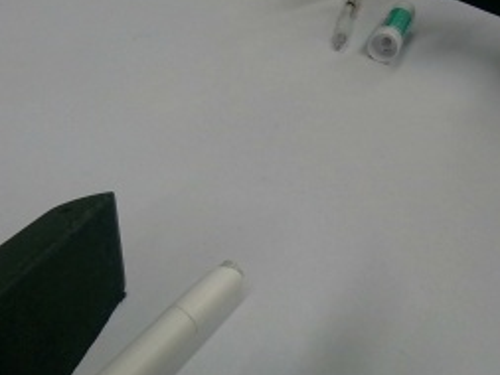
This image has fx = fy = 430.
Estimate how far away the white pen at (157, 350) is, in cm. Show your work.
Physical size ≈ 1.7 cm
Endpoints: (142, 334), (177, 371)
Apparent size = sqrt((177 - 142)^2 + (371 - 334)^2) = 51 px
Depth = focal length * physical size / apparent size = 430 * 1.7 / 51 = 14.3 cm
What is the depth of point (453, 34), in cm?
44.6
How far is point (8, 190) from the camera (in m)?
0.177
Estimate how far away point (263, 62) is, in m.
0.308
